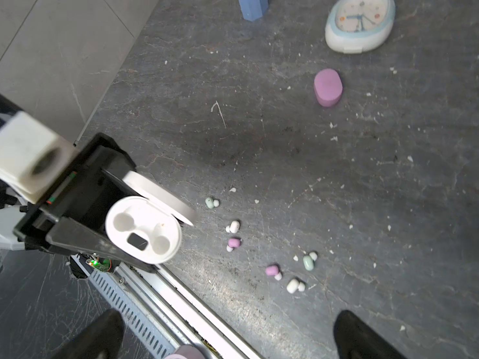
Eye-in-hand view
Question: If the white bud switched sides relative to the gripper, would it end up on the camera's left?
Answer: yes

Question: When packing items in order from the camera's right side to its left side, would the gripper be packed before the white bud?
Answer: no

